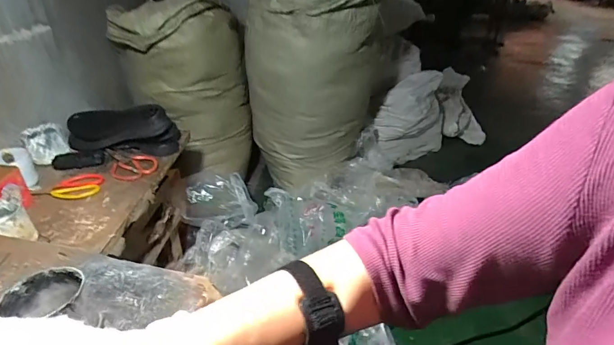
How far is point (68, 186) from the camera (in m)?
0.818
